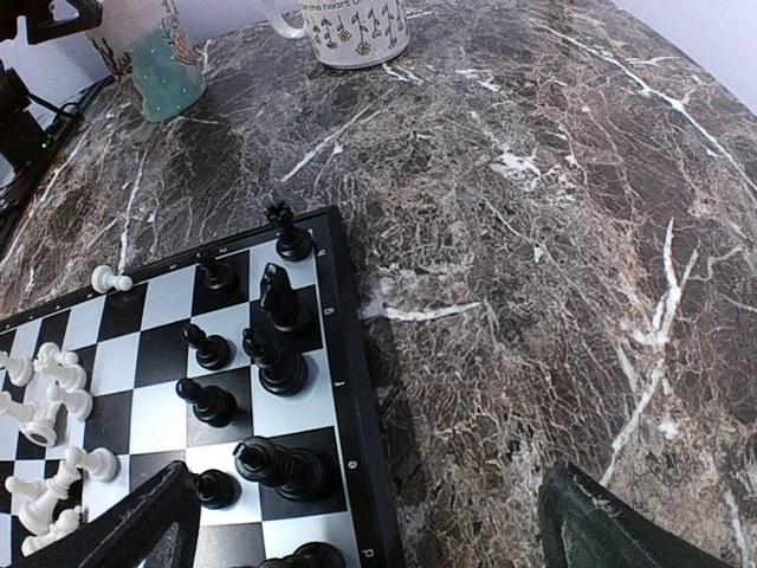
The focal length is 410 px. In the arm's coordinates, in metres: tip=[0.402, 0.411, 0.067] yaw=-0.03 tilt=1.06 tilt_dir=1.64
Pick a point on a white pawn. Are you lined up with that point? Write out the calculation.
White pawn: pixel (103, 277)
Going straight down, the gripper lands at: (387, 500)
Offset right in the image: about -0.155 m
Offset up in the image: about 0.103 m
Image right, in the arm's axes = (cos(yaw), sin(yaw)) = (cos(-0.03), sin(-0.03)) = (1.000, -0.030)
Image up, in the arm's axes = (-sin(yaw), cos(yaw)) = (0.030, 1.000)
Move = offset right * image right + offset up * image up = -0.155 * (1.000, -0.030) + 0.103 * (0.030, 1.000) = (-0.152, 0.108) m
Target = tip + move = (0.402, 0.411) + (-0.152, 0.108) = (0.250, 0.519) m
Distance to move = sqrt((-0.152)^2 + 0.108^2) = 0.186 m
Lined up (within 0.02 m)? 0.186 >= 0.02, so no
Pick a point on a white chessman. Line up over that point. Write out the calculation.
White chessman: pixel (19, 367)
Going straight down, the gripper lands at: (387, 500)
Offset right in the image: about -0.218 m
Offset up in the image: about 0.049 m
Image right, in the arm's axes = (cos(yaw), sin(yaw)) = (cos(-0.03), sin(-0.03)) = (1.000, -0.030)
Image up, in the arm's axes = (-sin(yaw), cos(yaw)) = (0.030, 1.000)
Move = offset right * image right + offset up * image up = -0.218 * (1.000, -0.030) + 0.049 * (0.030, 1.000) = (-0.217, 0.056) m
Target = tip + move = (0.402, 0.411) + (-0.217, 0.056) = (0.185, 0.467) m
Distance to move = sqrt((-0.217)^2 + 0.056^2) = 0.224 m
Lined up before moving (within 0.02 m)? 0.224 >= 0.02, so no
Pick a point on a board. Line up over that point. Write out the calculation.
Board: pixel (124, 334)
Going straight down, the gripper lands at: (387, 500)
Offset right in the image: about -0.134 m
Offset up in the image: about 0.073 m
Image right, in the arm's axes = (cos(yaw), sin(yaw)) = (cos(-0.03), sin(-0.03)) = (1.000, -0.030)
Image up, in the arm's axes = (-sin(yaw), cos(yaw)) = (0.030, 1.000)
Move = offset right * image right + offset up * image up = -0.134 * (1.000, -0.030) + 0.073 * (0.030, 1.000) = (-0.132, 0.077) m
Target = tip + move = (0.402, 0.411) + (-0.132, 0.077) = (0.270, 0.488) m
Distance to move = sqrt((-0.132)^2 + 0.077^2) = 0.153 m
Lined up before moving (within 0.02 m)? 0.153 >= 0.02, so no
